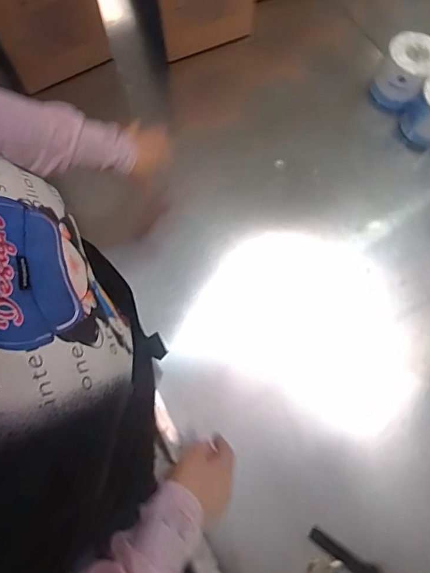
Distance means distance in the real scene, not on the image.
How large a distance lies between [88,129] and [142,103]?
0.433 m

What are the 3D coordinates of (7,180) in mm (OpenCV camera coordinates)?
(-143, -74, 290)

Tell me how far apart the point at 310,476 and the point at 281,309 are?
26.7 centimetres

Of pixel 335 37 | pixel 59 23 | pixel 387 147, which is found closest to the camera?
pixel 59 23

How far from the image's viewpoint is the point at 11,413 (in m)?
0.240

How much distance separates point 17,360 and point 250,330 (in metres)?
0.637

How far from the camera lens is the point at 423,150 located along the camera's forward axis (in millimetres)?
885

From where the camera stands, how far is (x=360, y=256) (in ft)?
2.806

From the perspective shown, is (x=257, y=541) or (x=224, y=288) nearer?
(x=257, y=541)

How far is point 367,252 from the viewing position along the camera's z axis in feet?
2.802

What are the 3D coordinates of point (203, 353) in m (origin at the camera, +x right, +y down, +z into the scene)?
(-0.025, 0.111, 0.851)

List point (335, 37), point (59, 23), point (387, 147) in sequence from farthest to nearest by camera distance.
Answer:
point (335, 37)
point (387, 147)
point (59, 23)

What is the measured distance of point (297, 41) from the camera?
1.029 meters

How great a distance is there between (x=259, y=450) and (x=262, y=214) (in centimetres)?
41.1

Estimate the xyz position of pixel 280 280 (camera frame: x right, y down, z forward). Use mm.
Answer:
(124, -20, 882)

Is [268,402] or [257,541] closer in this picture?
[257,541]

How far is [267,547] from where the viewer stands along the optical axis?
2.411ft

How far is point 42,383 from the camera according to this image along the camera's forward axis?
0.864 ft

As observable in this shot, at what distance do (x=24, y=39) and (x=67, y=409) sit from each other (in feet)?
2.399

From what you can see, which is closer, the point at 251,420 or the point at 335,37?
the point at 251,420

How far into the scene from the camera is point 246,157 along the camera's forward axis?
895 millimetres

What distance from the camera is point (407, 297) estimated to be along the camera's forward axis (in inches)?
33.11
